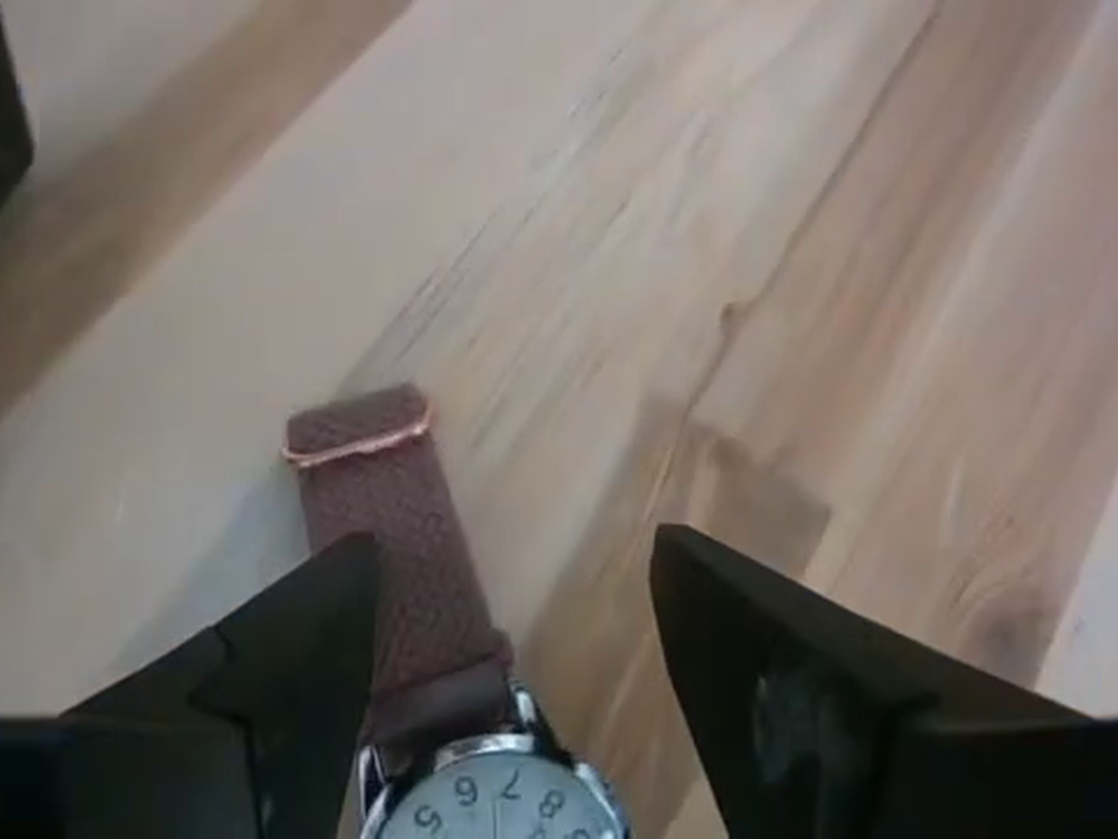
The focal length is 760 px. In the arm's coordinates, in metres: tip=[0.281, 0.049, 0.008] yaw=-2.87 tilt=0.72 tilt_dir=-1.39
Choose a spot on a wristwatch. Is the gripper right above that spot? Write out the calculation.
Wristwatch: at (415, 611)
Going straight down, the gripper lands at: (505, 582)
Gap right in the picture ~ -0.016 m
Gap up in the picture ~ -0.008 m
Picture right, in the arm's axes = (cos(yaw), sin(yaw)) = (cos(-2.87), sin(-2.87)) = (-0.963, -0.268)
Picture up, in the arm's axes = (-sin(yaw), cos(yaw)) = (0.268, -0.963)
Move = gap right * picture right + gap up * picture up = -0.016 * (-0.963, -0.268) + (-0.008) * (0.268, -0.963) = (0.013, 0.012) m
New position = tip + move = (0.281, 0.049) + (0.013, 0.012) = (0.294, 0.061) m
Length of the move = sqrt(0.013**2 + 0.012**2) = 0.018 m
Lined up (within 0.02 m)? 0.018 < 0.02, so yes
